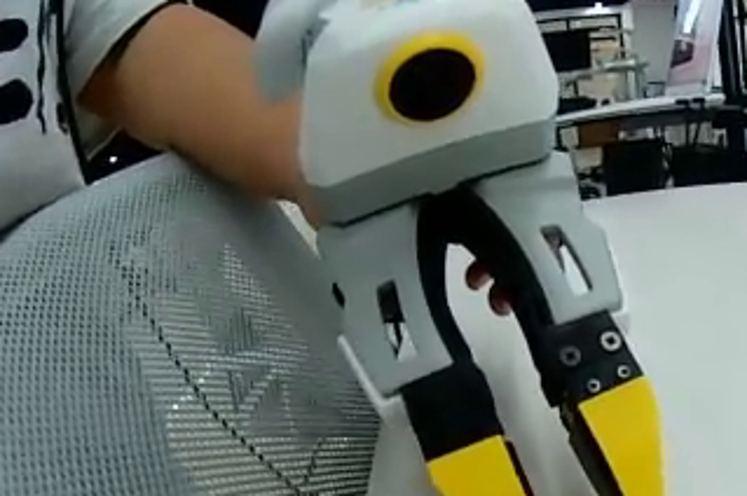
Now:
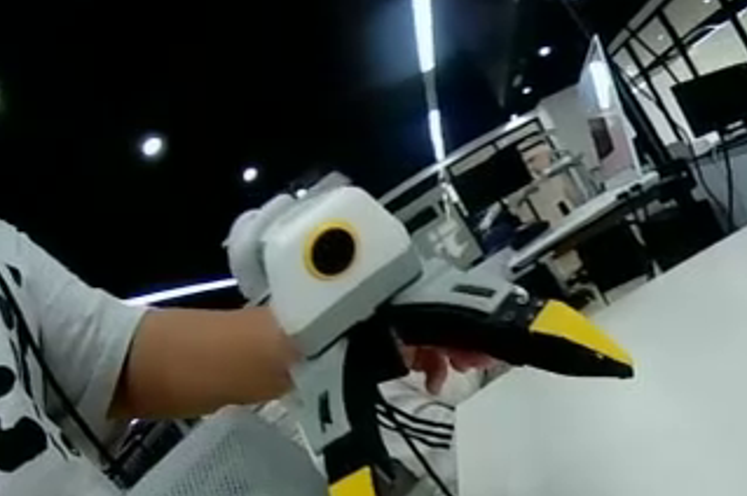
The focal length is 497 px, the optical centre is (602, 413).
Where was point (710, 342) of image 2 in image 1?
[721, 258]
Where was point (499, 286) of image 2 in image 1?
moved
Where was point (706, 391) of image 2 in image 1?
[703, 297]
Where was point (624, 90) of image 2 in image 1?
[725, 17]
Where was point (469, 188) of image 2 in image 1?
hidden
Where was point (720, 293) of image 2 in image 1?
[743, 222]
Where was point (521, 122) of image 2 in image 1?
[602, 12]
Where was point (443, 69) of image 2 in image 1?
out of view
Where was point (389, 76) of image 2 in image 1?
out of view
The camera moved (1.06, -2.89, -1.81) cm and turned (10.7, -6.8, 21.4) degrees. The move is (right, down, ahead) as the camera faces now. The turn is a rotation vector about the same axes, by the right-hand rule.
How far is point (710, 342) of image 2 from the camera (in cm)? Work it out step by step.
Same point in image 1: (721, 258)
Lens distortion: too large to triangulate
Depth by eye ≈ 39.0 cm
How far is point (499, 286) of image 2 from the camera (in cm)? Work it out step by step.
Same point in image 1: it moved, so can't triangulate
Depth by eye ≈ 23.3 cm
